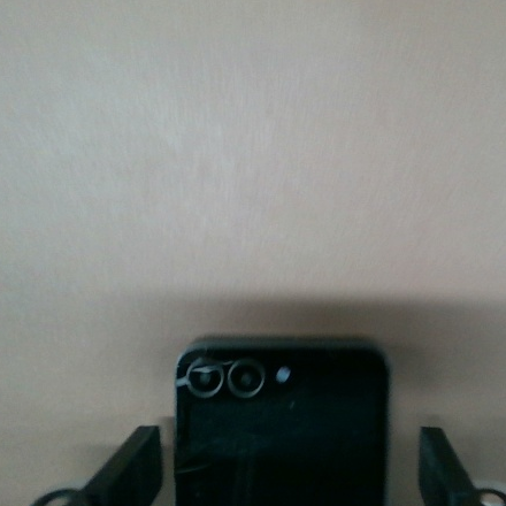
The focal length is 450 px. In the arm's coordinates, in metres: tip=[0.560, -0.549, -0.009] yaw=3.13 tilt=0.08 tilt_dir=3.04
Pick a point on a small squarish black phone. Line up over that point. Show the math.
Small squarish black phone: at (282, 414)
Going straight down, the gripper lands at: (290, 438)
Offset right in the picture ≈ -0.002 m
Offset up in the picture ≈ 0.022 m
Picture right, in the arm's axes = (cos(yaw), sin(yaw)) = (cos(3.13), sin(3.13)) = (-1.000, 0.012)
Picture up, in the arm's axes = (-sin(yaw), cos(yaw)) = (-0.012, -1.000)
Move = offset right · picture right + offset up · picture up = -0.002 · (-1.000, 0.012) + 0.022 · (-0.012, -1.000) = (0.002, -0.022) m
Target = tip + move = (0.560, -0.549) + (0.002, -0.022) = (0.562, -0.571) m
Distance to move = √(0.002² + (-0.022)²) = 0.022 m
Lined up before the move (within 0.02 m)? 0.022 ≥ 0.02, so no
